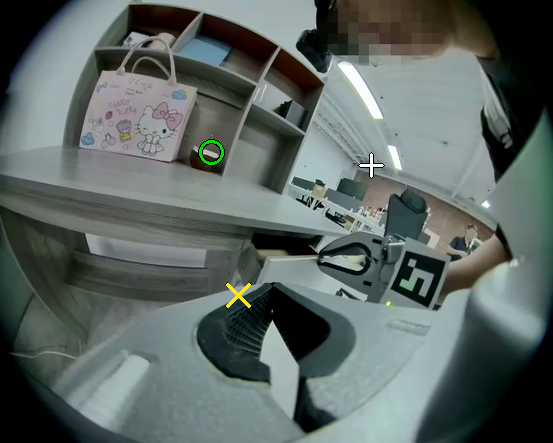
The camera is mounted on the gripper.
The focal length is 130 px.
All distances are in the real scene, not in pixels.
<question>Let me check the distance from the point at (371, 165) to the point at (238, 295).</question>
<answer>about 588.9 centimeters</answer>
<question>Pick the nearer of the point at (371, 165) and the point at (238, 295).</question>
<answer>the point at (238, 295)</answer>
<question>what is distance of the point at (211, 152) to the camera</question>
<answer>about 38.1 centimeters</answer>
